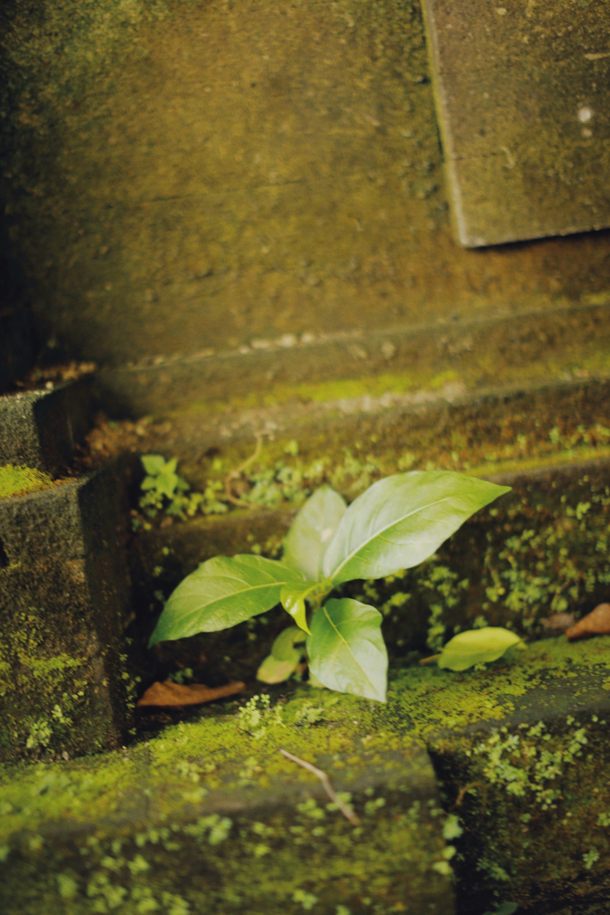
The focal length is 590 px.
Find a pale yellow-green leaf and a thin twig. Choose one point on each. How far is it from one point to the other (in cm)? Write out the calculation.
Pale yellow-green leaf: pixel (476, 647), depth ≈ 33.9 cm
Thin twig: pixel (325, 787), depth ≈ 26.5 cm
Gap in the image plane ≈ 9.8 cm
Depth gap = 33.9 - 26.5 = 7.4 cm
Distance = √(gap in the image plane² + depth gap²) = √(9.8² + 7.4²) = 12.3 cm
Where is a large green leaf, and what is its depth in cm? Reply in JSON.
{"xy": [403, 522], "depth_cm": 31.6}
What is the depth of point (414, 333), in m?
0.419
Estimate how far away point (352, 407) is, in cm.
40.7
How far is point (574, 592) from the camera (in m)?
0.372
